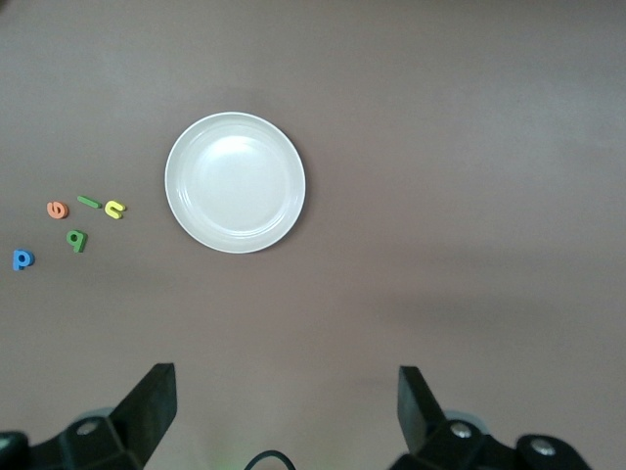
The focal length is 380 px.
Is the point at (594, 99) nearer than 30 cm to the camera or not?
nope
Tell me the distance from the viewpoint to the point at (220, 400). Give it in cm.
63.9 cm
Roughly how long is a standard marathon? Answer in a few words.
About 42 kilometres
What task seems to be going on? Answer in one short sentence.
A robot seems to be getting ready to move small colourful letters, perhaps onto the plate.
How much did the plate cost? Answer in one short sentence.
The photo doesn't show what the plate cost, so I can't tell.
Is the point at (487, 428) nearer to the camera than the beige plate at (235, 182), or the other way round?
the beige plate at (235, 182)
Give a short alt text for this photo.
White plate and colourful letters near robot grippers
